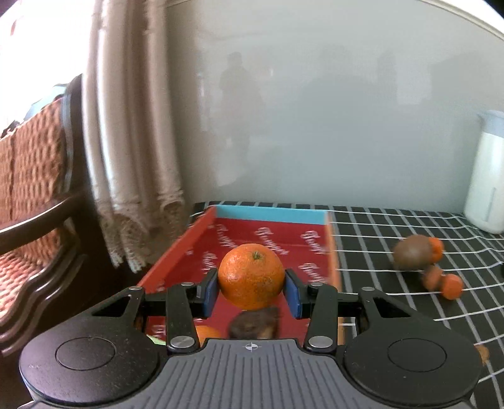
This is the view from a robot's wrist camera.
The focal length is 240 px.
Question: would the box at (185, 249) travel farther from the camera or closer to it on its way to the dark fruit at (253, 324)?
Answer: closer

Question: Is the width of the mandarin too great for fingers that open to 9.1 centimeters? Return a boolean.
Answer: false

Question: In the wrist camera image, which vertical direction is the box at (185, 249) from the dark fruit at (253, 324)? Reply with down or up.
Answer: up

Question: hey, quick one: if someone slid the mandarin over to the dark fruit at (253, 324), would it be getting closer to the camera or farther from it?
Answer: farther

